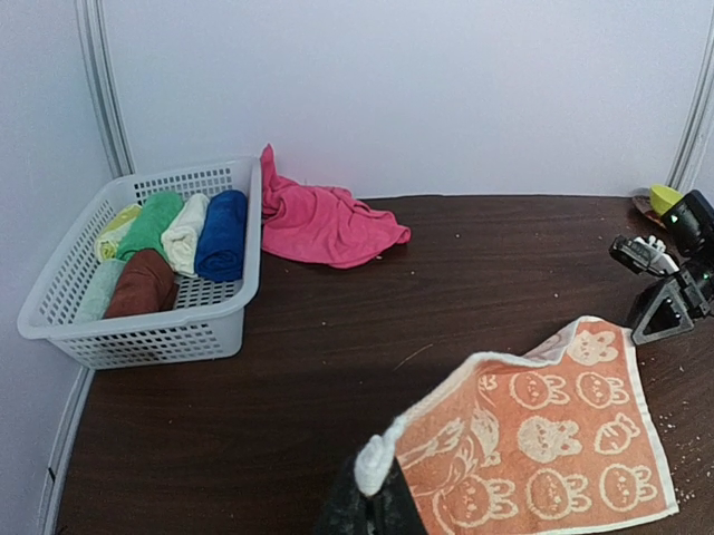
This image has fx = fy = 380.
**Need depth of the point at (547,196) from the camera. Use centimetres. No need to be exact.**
About 70 cm.

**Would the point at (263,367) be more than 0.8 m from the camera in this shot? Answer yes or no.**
no

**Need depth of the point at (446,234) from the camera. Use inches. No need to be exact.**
Looks like 23 in.

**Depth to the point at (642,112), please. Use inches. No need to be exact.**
Roughly 24 in.

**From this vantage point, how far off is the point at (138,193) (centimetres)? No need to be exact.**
Approximately 52 cm.

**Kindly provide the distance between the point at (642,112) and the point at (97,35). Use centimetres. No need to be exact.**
Best guess: 102 cm.

